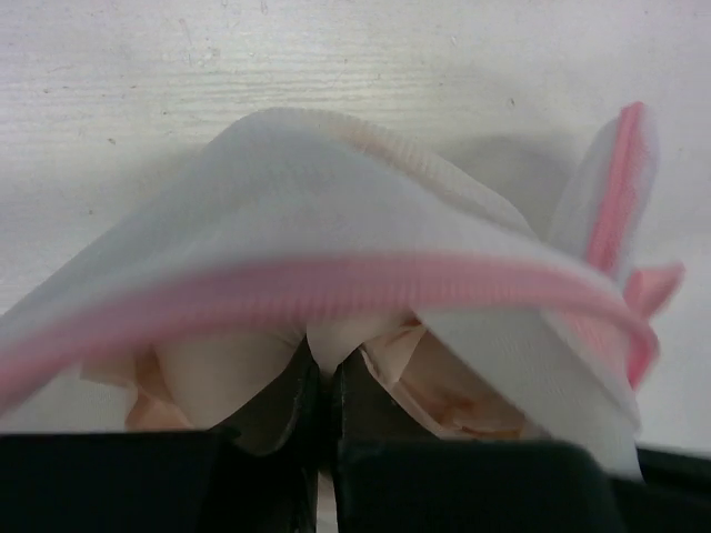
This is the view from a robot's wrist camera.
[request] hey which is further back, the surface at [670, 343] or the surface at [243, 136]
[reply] surface at [670, 343]
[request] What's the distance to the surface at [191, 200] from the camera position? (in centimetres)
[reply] 16.0
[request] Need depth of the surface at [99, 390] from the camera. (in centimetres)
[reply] 17.0
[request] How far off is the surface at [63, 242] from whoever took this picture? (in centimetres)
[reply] 15.9
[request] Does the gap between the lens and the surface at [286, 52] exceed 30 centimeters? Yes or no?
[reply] no
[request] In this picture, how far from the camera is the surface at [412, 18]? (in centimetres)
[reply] 18.1
